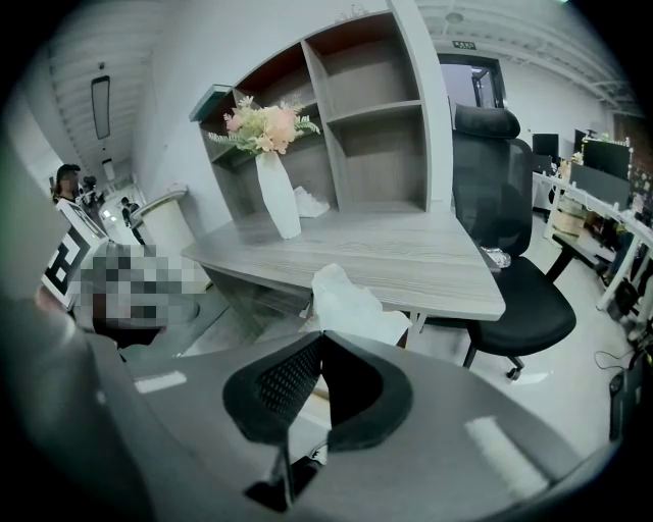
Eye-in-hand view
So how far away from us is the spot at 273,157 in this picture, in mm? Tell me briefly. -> The spot at 273,157 lies at roughly 292mm from the camera.
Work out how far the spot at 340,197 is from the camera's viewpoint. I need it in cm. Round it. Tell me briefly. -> In this image, the depth of the spot at 340,197 is roughly 45cm.
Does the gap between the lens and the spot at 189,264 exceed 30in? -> Yes.
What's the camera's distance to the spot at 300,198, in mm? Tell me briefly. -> The spot at 300,198 lies at roughly 481mm from the camera.
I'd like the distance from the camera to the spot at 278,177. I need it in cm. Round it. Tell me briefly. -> The depth of the spot at 278,177 is 31cm.
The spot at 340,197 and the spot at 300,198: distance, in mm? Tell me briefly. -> The vector from the spot at 340,197 to the spot at 300,198 has a length of 131mm.
